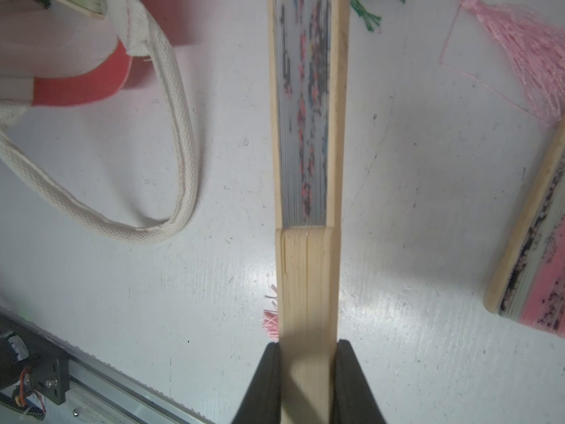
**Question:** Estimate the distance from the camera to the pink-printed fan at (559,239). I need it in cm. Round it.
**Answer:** 11 centimetres.

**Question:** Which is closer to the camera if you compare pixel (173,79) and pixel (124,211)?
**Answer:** Pixel (173,79).

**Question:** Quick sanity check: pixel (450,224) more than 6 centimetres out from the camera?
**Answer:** Yes.

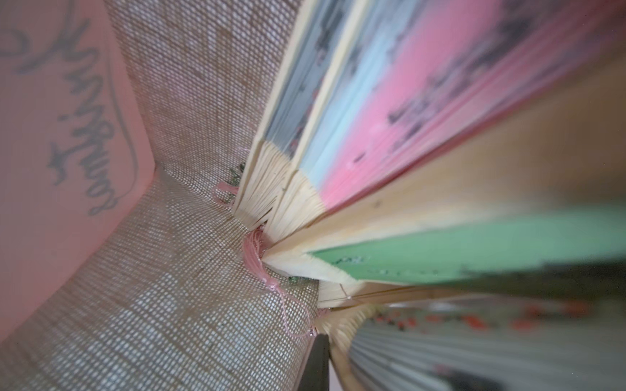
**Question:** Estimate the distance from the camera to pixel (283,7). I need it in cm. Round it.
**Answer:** 7 centimetres.

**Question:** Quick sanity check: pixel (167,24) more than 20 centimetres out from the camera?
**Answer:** No.

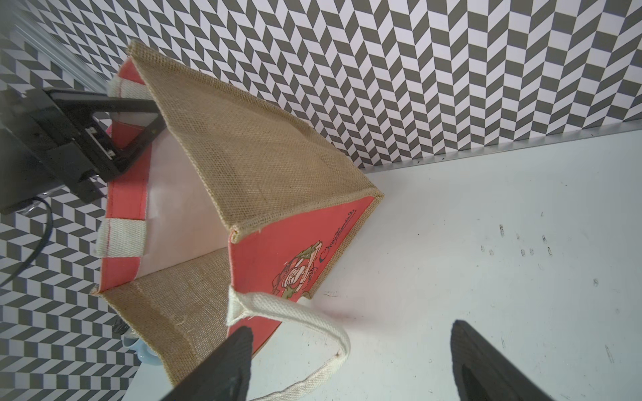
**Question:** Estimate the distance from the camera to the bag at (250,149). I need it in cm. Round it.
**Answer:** 18 centimetres.

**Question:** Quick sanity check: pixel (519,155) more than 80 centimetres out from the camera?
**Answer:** No.

